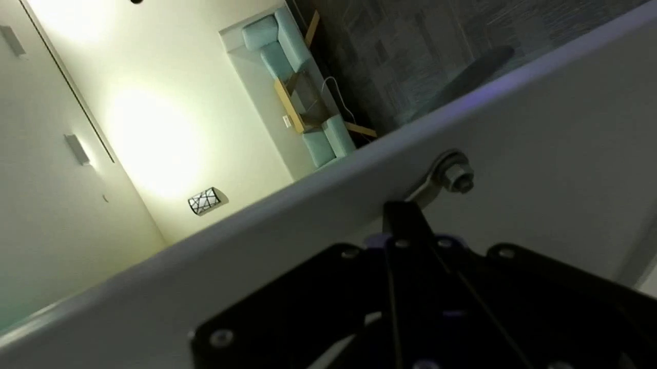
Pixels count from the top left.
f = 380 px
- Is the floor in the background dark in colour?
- Yes, it's dark.
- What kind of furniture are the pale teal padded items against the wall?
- Chairs
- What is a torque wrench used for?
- A torque wrench is used to tighten a fastener to a specific torque.
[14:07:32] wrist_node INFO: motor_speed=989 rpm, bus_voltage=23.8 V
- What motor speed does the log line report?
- The log line reports a motor speed of 989 rpm.
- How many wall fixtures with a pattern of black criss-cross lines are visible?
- Just one
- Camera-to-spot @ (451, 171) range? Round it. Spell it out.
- sixteen centimetres
